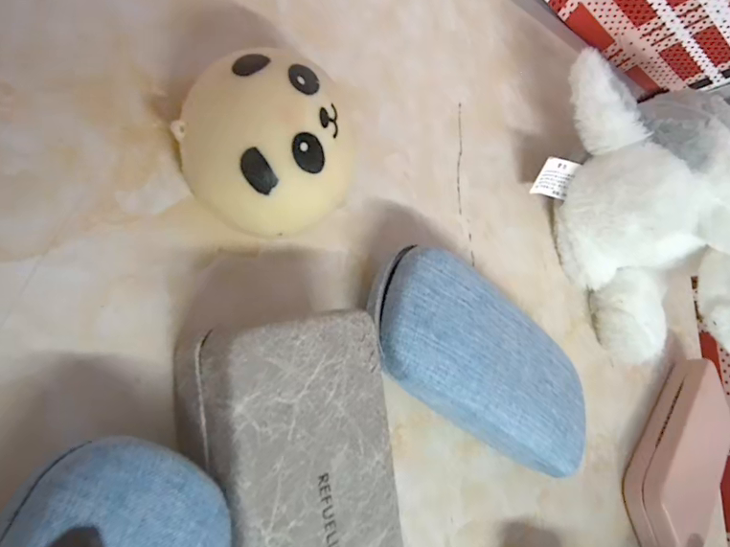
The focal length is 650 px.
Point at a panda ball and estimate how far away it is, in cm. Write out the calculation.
Pixel: (266, 141)
Endpoints: (233, 55), (294, 232)
Apparent size = √((294 − 233)² + (232 − 55)²) = 187 px
Physical size ≈ 6.3 cm
Distance = focal length × physical size / apparent size = 650 × 6.3 / 187 = 21.9 cm
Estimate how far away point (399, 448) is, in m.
0.29
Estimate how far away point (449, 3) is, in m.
0.40
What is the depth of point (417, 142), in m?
0.35
